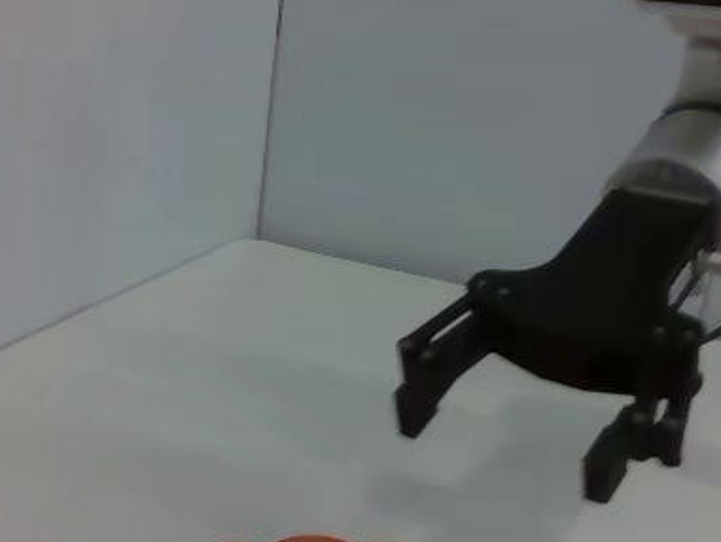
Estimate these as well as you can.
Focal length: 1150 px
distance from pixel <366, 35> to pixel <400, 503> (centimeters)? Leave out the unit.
47.5
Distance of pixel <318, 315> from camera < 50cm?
No.
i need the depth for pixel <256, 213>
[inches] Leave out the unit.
39.8
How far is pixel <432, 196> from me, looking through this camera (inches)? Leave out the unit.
38.1
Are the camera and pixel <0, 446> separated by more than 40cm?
Yes.
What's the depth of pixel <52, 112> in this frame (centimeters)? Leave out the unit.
69.1
